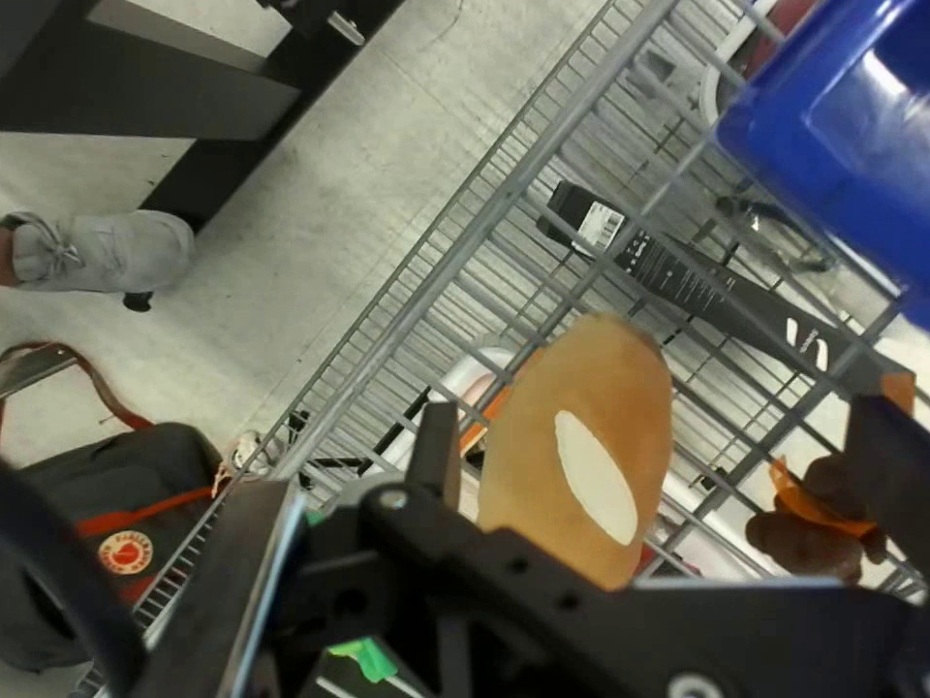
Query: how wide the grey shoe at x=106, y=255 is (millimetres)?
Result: About 83 millimetres
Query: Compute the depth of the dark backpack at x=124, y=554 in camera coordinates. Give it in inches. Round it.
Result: About 36 inches
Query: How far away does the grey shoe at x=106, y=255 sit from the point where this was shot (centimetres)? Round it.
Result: About 78 centimetres
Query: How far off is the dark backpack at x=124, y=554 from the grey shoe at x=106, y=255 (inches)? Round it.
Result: About 15 inches
